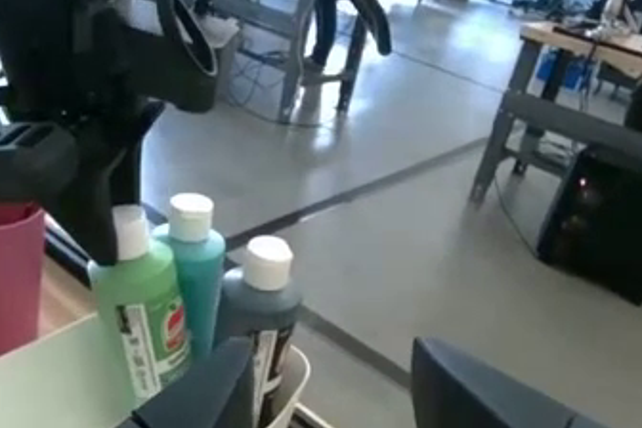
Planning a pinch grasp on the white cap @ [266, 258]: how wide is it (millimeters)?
About 28 millimeters across.
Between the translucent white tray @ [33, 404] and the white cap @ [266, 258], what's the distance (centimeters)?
Just about 18.5 centimeters.
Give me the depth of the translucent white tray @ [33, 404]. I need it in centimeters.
About 40.2 centimeters.
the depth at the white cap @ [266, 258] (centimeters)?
Roughly 35.8 centimeters.
